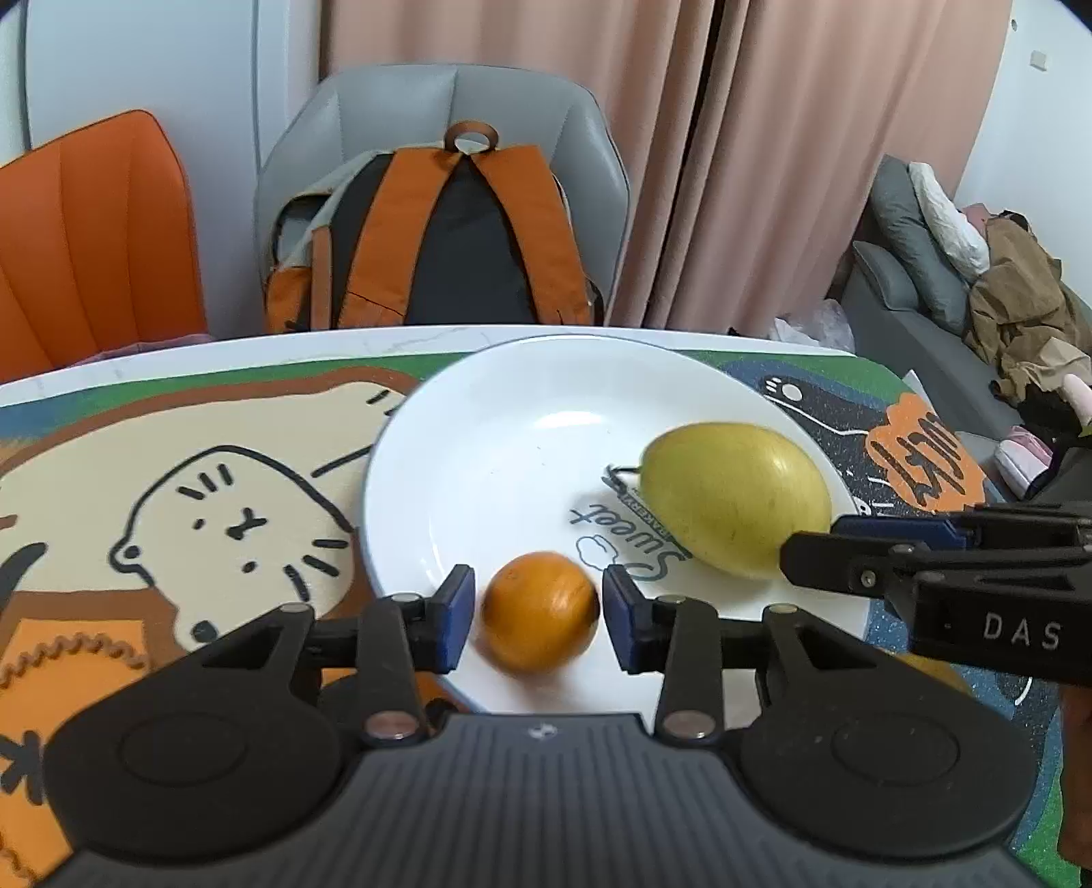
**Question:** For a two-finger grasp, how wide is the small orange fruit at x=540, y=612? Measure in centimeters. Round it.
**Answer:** 3 centimeters

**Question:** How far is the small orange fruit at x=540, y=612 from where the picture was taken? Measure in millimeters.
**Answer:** 138 millimeters

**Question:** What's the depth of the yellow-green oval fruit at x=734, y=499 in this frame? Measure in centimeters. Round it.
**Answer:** 17 centimeters

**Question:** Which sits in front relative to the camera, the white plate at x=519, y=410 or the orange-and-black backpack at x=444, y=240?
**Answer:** The white plate

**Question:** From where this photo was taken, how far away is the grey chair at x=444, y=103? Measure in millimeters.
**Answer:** 566 millimeters

